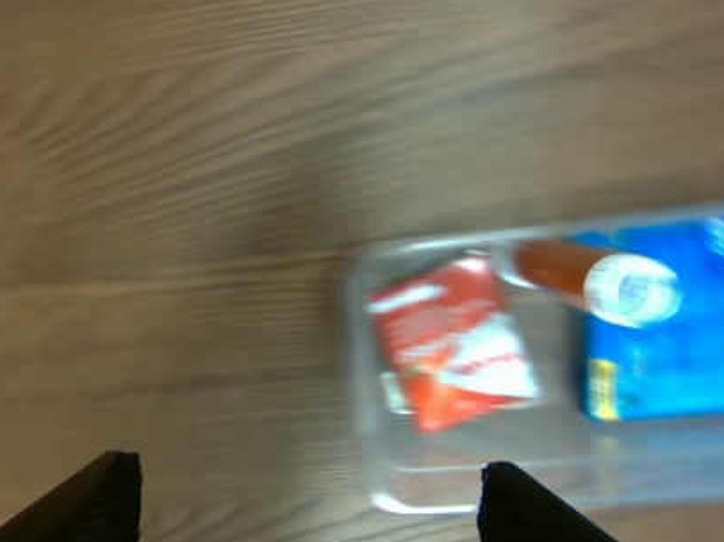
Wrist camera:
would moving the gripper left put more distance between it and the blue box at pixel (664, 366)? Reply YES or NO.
YES
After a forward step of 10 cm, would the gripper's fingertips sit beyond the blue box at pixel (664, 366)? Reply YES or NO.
NO
